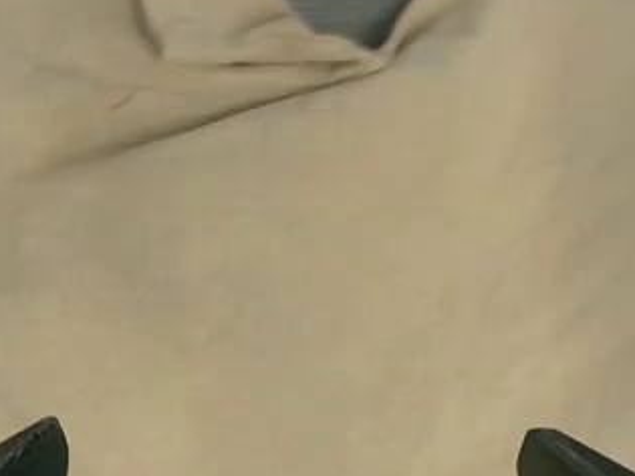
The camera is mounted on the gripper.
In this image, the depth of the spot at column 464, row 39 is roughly 42.1 centimetres.
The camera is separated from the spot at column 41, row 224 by 34.1 centimetres.
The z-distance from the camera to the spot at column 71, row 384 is 34.2 centimetres.
